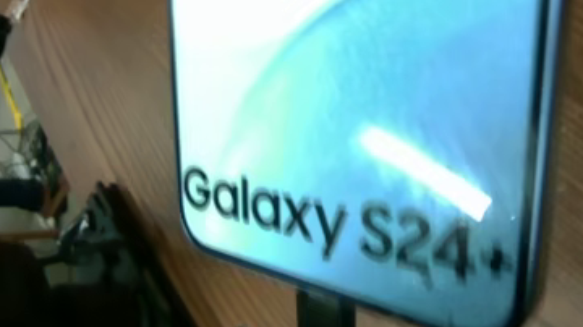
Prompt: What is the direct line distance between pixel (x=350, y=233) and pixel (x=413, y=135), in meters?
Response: 0.020 meters.

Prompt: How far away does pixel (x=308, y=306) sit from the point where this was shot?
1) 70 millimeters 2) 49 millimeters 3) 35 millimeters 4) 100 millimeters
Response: 4)

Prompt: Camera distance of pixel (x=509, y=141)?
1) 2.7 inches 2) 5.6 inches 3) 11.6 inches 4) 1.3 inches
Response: 1)

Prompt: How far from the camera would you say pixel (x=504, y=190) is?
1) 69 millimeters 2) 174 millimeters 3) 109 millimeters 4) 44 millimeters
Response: 1)

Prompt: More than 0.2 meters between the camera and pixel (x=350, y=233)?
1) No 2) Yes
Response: 1)

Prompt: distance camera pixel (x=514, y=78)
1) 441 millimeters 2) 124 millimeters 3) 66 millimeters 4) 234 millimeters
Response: 3)

